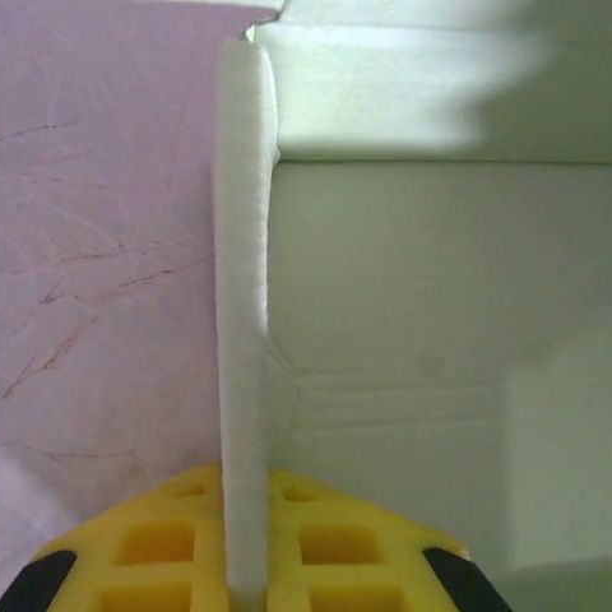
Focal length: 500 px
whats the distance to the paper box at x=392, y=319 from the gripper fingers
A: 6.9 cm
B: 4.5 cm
B: 4.5 cm
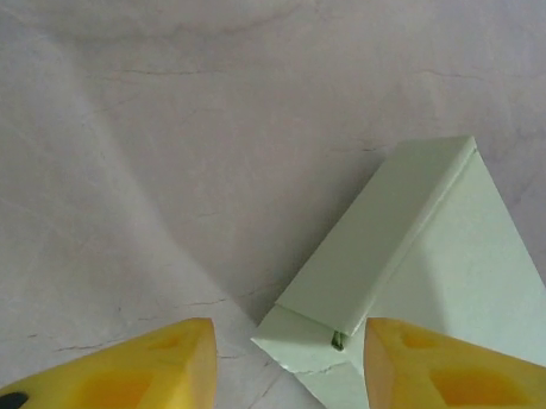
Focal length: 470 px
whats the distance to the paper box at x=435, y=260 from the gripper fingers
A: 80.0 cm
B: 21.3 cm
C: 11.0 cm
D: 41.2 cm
C: 11.0 cm
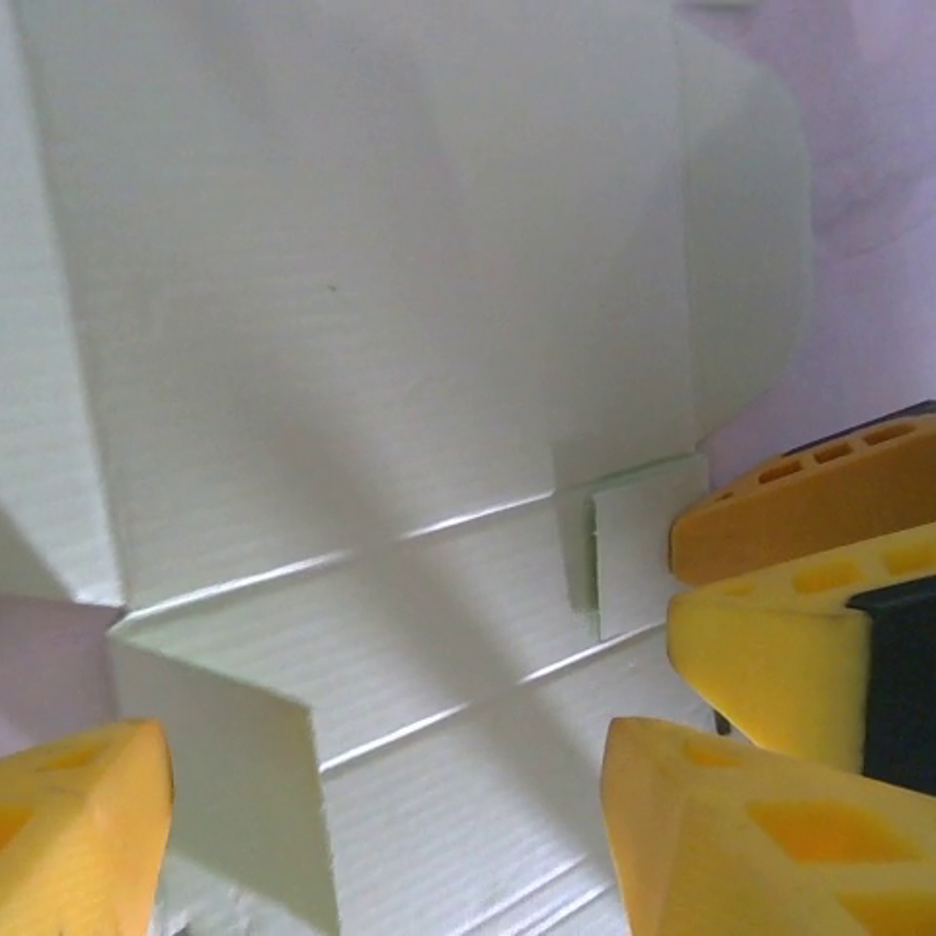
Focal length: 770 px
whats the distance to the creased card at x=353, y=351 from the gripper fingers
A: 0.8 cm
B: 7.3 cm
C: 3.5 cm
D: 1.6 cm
B: 7.3 cm
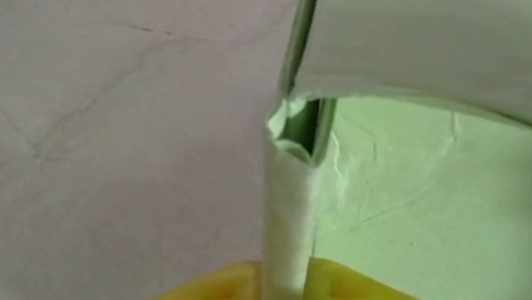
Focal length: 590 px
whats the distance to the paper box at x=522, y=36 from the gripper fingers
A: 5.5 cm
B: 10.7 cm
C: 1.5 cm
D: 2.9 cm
A: 5.5 cm
